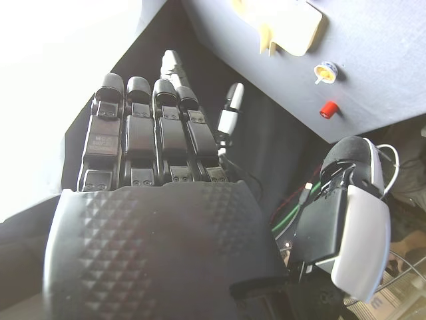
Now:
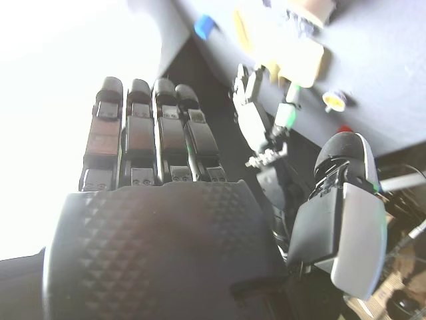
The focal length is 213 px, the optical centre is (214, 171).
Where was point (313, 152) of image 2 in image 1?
[296, 127]
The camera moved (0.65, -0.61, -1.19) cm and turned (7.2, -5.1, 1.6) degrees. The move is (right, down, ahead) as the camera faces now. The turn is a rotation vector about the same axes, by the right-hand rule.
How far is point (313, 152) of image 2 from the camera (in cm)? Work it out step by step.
Match in image 1: (296, 127)
Lens distortion: small
With the camera's turn undone = (296, 127) rotated by (-7.2, 5.1, -1.6) degrees = (316, 151)
Parallax in x = 316 - 313 = 3 px, too small to triangulate
Estimated depth ≈ 84.6 cm
